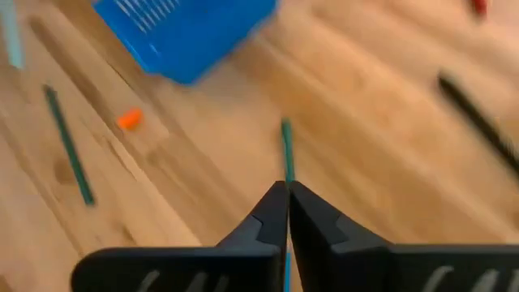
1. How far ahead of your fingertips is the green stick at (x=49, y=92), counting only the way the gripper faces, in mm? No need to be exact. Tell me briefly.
200 millimeters from the fingertips.
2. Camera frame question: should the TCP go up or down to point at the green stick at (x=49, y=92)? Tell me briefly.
Shift up.
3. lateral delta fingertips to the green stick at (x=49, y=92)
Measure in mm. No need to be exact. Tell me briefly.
Around 253 millimeters to the left.
